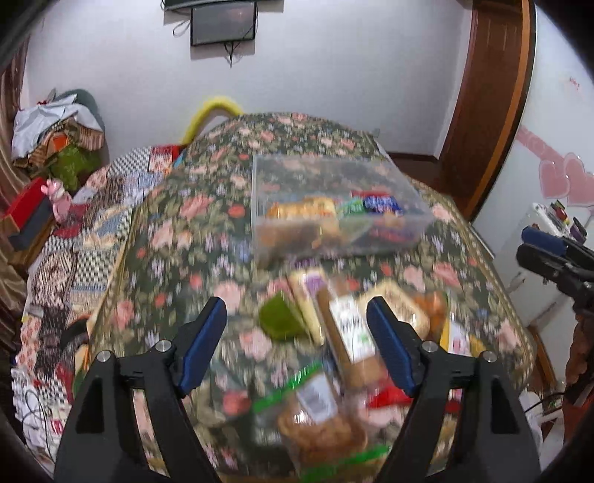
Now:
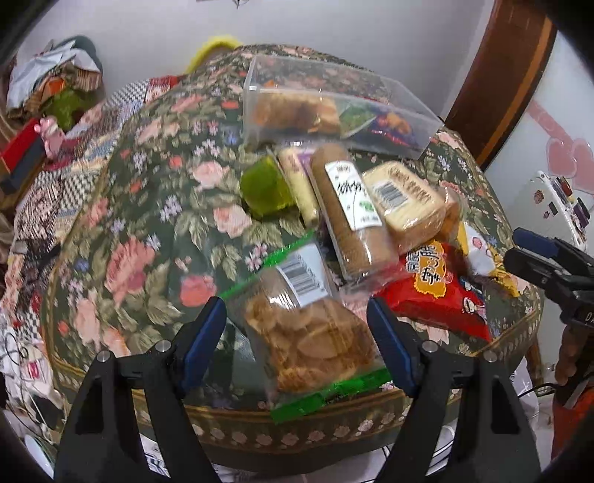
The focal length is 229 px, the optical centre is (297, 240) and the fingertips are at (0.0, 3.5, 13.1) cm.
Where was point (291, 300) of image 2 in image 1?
[309, 418]
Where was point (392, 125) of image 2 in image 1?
[388, 224]
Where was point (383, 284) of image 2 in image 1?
[377, 388]
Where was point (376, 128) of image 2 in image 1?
[373, 230]
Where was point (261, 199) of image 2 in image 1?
[278, 328]
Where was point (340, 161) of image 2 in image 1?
[342, 297]
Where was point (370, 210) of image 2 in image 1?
[366, 341]
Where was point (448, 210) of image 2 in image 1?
[436, 311]
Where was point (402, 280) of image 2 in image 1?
[391, 387]
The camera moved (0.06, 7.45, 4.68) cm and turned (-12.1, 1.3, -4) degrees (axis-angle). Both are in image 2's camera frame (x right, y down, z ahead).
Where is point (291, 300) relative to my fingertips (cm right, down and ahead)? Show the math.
Same point in image 1: (309, 418)
Lens distortion: too large to triangulate
Depth ≈ 11.3 cm
Right of the camera = (x - centre x) * depth / focal length = (291 - 297) * 11.3 / 229 = -0.3 cm
Down from the camera = (y - centre y) * depth / focal length = (300 - 240) * 11.3 / 229 = 3.0 cm
From the fingertips = (right, down, depth) - fingertips = (-0.3, 3.0, 11.3) - (0.0, 3.5, 13.1) = (-0.3, -0.5, -1.8) cm
If I closed now, would that point be between the fingertips? yes
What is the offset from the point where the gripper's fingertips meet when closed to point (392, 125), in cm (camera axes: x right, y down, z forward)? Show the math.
Same point in image 1: (388, 224)
Lens distortion: too large to triangulate
Depth ≈ 23.8 cm
Right of the camera ≈ 11.6 cm
Down from the camera ≈ -14.2 cm
From the fingertips = (right, down, depth) - fingertips = (11.6, -14.2, 23.8) - (0.0, 3.5, 13.1) = (11.6, -17.7, 10.7) cm
If I closed now, would that point be between the fingertips? no
